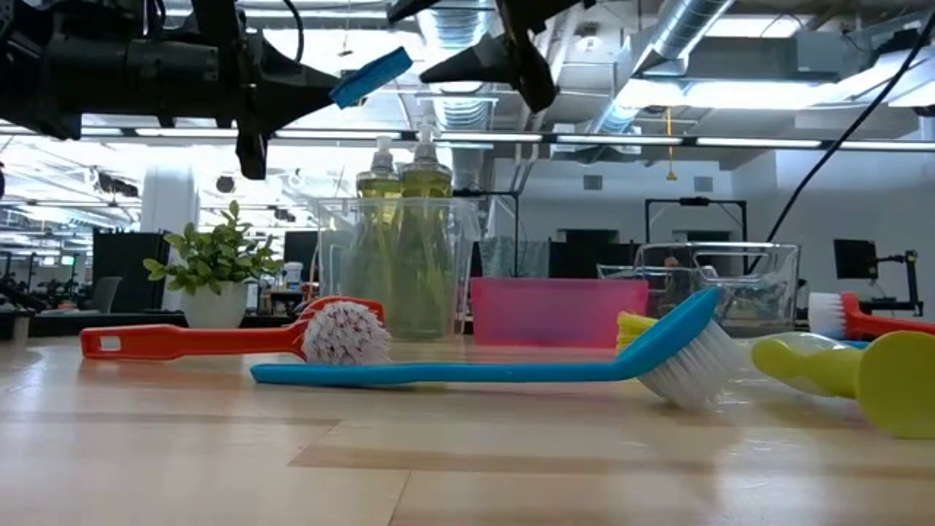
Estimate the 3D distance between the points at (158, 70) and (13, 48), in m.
0.10
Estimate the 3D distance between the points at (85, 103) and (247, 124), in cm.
10.9
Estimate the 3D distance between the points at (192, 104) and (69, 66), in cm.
7.7
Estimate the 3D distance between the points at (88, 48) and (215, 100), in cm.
8.7
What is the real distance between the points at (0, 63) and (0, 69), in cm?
0.4
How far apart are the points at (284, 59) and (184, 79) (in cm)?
7.6
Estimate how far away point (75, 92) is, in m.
0.34
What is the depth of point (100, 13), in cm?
35.7
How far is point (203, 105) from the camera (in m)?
0.37
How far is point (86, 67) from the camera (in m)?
0.34
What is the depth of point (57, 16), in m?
0.35
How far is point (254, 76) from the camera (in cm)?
35.7
